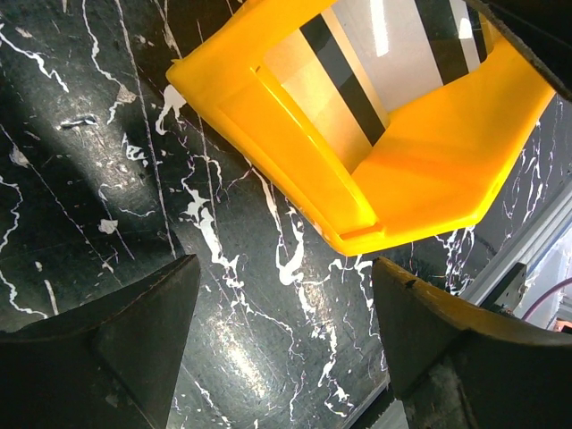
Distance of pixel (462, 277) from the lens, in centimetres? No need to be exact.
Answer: 35 centimetres or so.
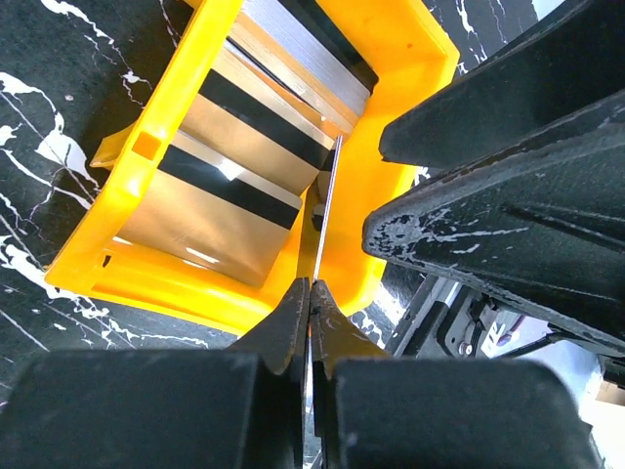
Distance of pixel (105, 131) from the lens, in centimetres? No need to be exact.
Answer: 17 centimetres or so.
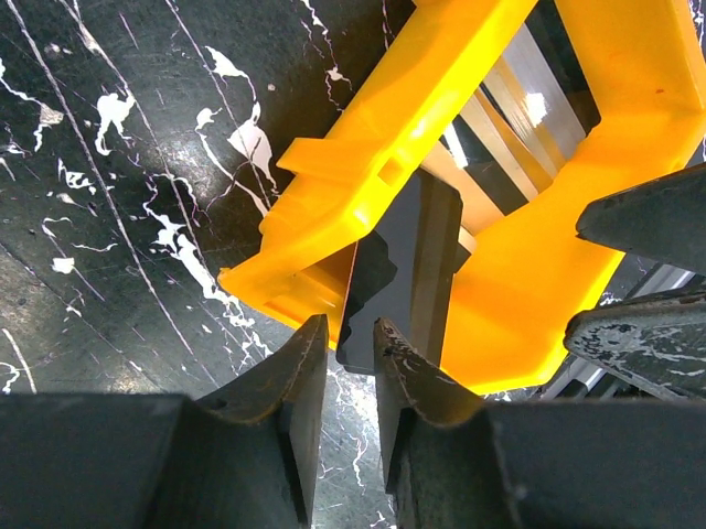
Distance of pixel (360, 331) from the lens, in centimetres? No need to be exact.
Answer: 16 centimetres or so.
